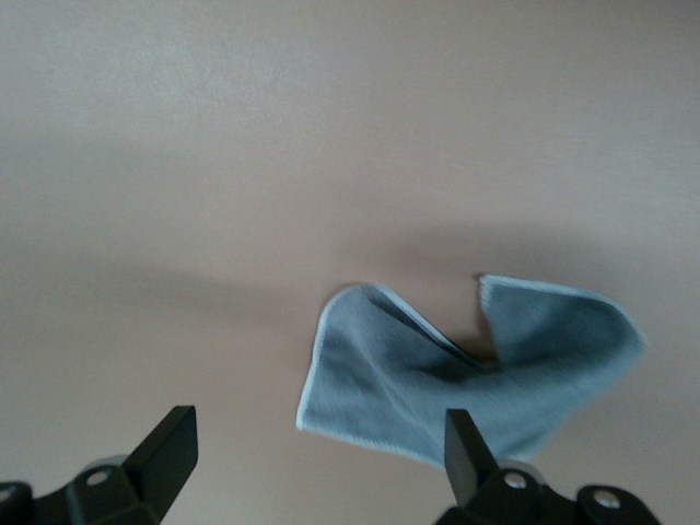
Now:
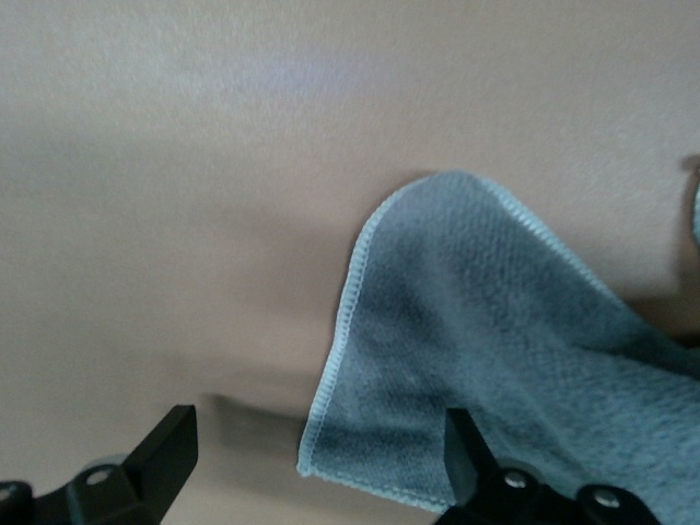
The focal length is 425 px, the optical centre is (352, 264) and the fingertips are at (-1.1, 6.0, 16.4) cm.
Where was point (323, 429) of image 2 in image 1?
[308, 406]
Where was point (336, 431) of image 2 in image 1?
[315, 406]
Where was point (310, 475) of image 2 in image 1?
[302, 429]
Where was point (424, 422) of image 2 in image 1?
[358, 400]
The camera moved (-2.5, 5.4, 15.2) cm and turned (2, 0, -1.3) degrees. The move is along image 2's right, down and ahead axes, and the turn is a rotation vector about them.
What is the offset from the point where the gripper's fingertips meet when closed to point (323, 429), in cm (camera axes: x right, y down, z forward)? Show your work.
Same point in image 1: (308, 406)
Lens distortion: small, but the shift is too small to rely on once the turn is undone
Estimated depth ≈ 15.9 cm
Right of the camera = (x − centre x) × depth / focal length = (323 − 352) × 15.9 / 425 = -1.1 cm
Down from the camera = (y − centre y) × depth / focal length = (429 − 264) × 15.9 / 425 = 6.2 cm
From the fingertips = (right, down, depth) − fingertips = (-1.1, 6.2, 15.9) − (-1.1, 6.0, 16.4) = (0.0, 0.2, -0.5) cm
Between the fingers? yes
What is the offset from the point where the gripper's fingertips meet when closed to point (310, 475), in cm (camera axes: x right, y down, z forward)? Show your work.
Same point in image 1: (302, 429)
Lens distortion: small, but the shift is too small to rely on once the turn is undone
Estimated depth ≈ 16.5 cm
Right of the camera = (x − centre x) × depth / focal length = (310 − 352) × 16.5 / 425 = -1.6 cm
Down from the camera = (y − centre y) × depth / focal length = (475 − 264) × 16.5 / 425 = 8.2 cm
From the fingertips = (right, down, depth) − fingertips = (-1.6, 8.2, 16.5) − (-1.1, 6.0, 16.4) = (-0.5, 2.2, 0.1) cm
Between the fingers? no
